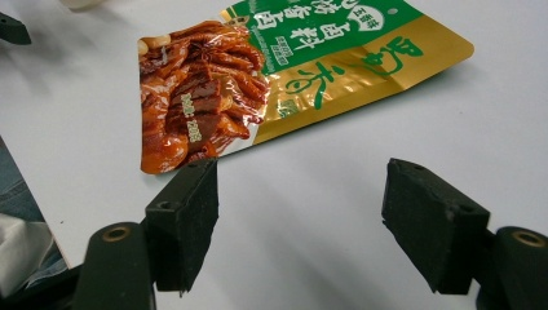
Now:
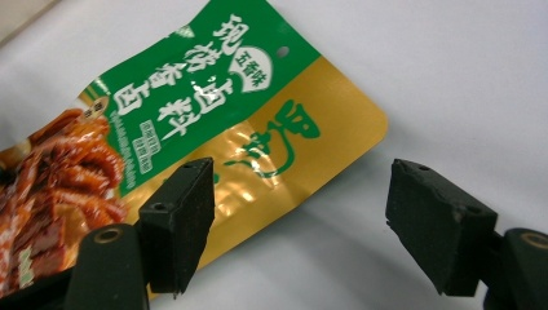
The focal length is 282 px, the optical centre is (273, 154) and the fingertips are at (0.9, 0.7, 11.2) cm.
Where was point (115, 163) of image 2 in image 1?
[258, 56]
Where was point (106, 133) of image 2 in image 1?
[247, 37]
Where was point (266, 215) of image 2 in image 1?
[383, 92]
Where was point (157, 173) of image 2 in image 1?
[293, 66]
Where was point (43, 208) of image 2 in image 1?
[199, 72]
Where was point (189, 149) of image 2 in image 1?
[316, 56]
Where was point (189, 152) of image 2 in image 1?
[317, 57]
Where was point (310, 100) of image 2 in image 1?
[416, 36]
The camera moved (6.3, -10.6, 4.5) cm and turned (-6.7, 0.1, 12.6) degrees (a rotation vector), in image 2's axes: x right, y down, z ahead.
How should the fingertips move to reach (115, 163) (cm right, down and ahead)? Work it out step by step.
Match in image 1: (258, 56)
Lens distortion: small
Without the rotation = (258, 56) rotated by (6.7, -0.1, -12.6) degrees = (231, 24)
Shift in y = 24 - 163 = -139 px
Pixels from centre = 24 - 154 = -130 px
Depth = (focal length * move down - pixels from centre * move ahead) / shift = (282 * (-10.6) - (-130) * 4.5) / (-139) = (-2989.2 - (-585)) / (-139) = -2404.2 / (-139) = 17.3 cm
Right of the camera = (x - centre x) * depth / focal length = (115 - 273) * 17.3 / 282 = -9.7 cm
Down from the camera = (y - centre y) * depth / focal length = (163 - 154) * 17.3 / 282 = 0.6 cm
From the fingertips = (right, down, depth) - fingertips = (-9.7, 0.6, 17.3) - (0.9, 0.7, 11.2) = (-10.6, -0.1, 6.1) cm
If I closed now, would that point be between the fingertips? no
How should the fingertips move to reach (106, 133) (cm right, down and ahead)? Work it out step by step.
Match in image 1: (247, 37)
Lens distortion: small
Without the rotation = (247, 37) rotated by (6.7, -0.1, -12.6) degrees = (215, 6)
Shift in y = 6 - 133 = -127 px
Pixels from centre = 6 - 154 = -148 px
Depth = (focal length * move down - pixels from centre * move ahead) / shift = (282 * (-10.6) - (-148) * 4.5) / (-127) = (-2989.2 - (-666)) / (-127) = -2323.2 / (-127) = 18.3 cm
Right of the camera = (x - centre x) * depth / focal length = (106 - 273) * 18.3 / 282 = -10.8 cm
Down from the camera = (y - centre y) * depth / focal length = (133 - 154) * 18.3 / 282 = -1.4 cm
From the fingertips = (right, down, depth) - fingertips = (-10.8, -1.4, 18.3) - (0.9, 0.7, 11.2) = (-11.7, -2.1, 7.1) cm
If I closed now, would that point be between the fingertips? no
